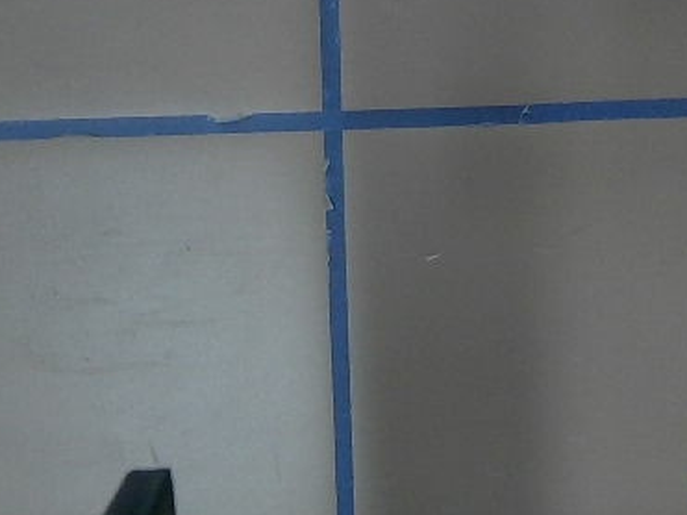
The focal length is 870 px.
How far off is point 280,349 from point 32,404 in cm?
13.7

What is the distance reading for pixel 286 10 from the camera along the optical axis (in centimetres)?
43.6

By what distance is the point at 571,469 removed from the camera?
475 millimetres

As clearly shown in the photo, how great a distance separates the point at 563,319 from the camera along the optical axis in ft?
1.513

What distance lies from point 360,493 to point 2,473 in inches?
7.73

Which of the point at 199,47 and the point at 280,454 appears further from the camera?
the point at 280,454

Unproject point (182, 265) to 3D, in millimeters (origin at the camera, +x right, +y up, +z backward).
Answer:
(-84, -4, -457)

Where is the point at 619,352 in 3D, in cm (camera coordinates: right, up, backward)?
(14.9, -5.2, -46.4)

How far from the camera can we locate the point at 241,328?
0.462m

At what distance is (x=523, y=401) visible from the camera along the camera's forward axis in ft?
1.538

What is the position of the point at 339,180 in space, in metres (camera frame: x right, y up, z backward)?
(-0.002, 0.040, -0.449)

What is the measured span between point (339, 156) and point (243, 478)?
7.26 inches

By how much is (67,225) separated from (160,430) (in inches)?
4.74

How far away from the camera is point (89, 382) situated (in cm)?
46.8

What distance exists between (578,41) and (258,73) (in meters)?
0.162

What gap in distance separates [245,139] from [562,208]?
168 millimetres

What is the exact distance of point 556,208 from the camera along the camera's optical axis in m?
0.451

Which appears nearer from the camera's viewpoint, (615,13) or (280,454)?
(615,13)

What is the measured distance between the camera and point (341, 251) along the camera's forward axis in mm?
455

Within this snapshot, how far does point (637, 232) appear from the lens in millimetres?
453

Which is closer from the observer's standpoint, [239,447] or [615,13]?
[615,13]
